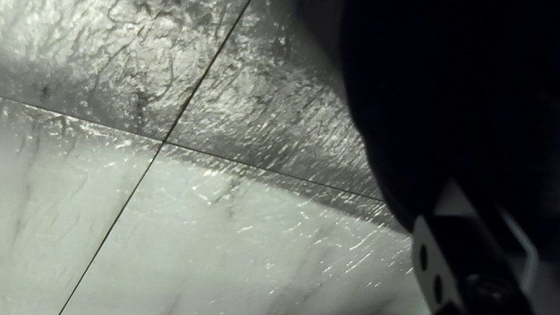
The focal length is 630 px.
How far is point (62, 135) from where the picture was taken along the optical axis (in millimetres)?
216

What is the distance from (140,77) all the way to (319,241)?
14.2 cm

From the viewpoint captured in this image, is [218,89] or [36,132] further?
[218,89]

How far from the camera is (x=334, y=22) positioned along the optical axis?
23.6cm

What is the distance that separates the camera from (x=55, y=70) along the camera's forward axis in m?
0.200

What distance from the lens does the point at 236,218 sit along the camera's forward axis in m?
0.282

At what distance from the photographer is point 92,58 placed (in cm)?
20.3

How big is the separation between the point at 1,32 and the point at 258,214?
139 millimetres

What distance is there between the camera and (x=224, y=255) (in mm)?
294

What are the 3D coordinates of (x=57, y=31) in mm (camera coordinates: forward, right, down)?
(193, -68, -38)

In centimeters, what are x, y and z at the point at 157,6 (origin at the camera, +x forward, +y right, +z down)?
(20.2, -3.9, -4.8)

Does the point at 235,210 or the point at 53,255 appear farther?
the point at 235,210

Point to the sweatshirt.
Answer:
[462,28]

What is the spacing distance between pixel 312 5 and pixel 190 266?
0.132 meters

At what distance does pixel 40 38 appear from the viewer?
191 mm

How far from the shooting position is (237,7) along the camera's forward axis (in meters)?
0.214

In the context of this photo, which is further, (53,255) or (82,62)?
(53,255)

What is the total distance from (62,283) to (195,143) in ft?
0.279
